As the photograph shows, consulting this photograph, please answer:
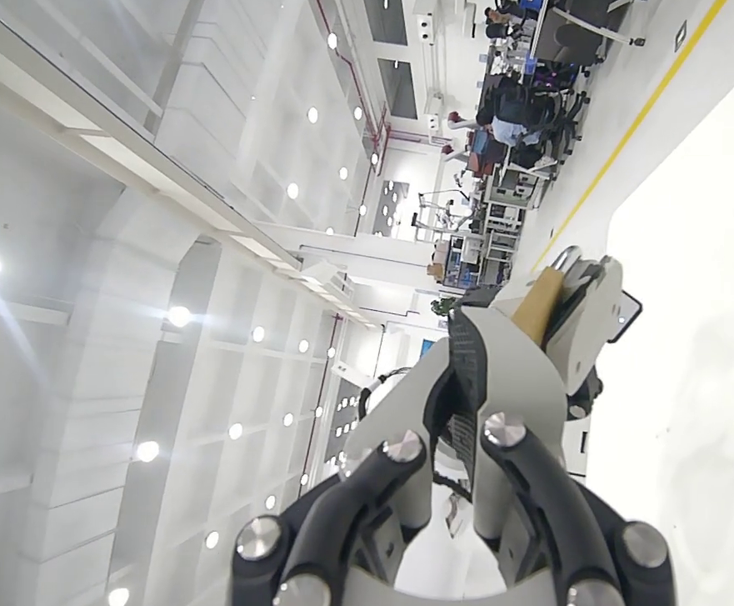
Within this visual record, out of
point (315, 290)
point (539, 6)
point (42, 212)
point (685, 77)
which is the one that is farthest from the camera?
point (315, 290)

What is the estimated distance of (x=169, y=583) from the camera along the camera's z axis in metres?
3.77

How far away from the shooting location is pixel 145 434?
3.50 meters

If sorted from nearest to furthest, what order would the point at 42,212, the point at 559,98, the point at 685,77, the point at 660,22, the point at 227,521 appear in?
the point at 685,77
the point at 660,22
the point at 42,212
the point at 559,98
the point at 227,521

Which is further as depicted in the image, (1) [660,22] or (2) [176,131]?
(2) [176,131]

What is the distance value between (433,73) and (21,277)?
544.0 cm

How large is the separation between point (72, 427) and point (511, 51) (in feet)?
15.95

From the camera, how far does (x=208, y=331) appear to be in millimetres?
4035

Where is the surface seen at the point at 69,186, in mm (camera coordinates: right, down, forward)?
(-1918, -757, 2824)

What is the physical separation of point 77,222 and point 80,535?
2217mm

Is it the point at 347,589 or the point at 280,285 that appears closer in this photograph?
the point at 347,589

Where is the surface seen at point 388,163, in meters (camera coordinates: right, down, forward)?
(0.382, -2.193, 6.382)

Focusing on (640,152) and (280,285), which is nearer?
(640,152)

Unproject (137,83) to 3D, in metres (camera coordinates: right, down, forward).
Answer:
(-1.648, -1.589, 3.142)

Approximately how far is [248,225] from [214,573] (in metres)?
3.78

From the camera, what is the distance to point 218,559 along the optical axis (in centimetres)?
438.4

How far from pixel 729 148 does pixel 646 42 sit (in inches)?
110.67

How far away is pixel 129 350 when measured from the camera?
3.19m

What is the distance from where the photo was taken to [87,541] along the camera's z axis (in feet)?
9.74

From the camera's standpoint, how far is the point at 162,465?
3.59 m

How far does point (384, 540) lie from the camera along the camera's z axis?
3.09 inches

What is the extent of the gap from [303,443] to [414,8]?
5.93 metres

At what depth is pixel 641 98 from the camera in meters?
2.23
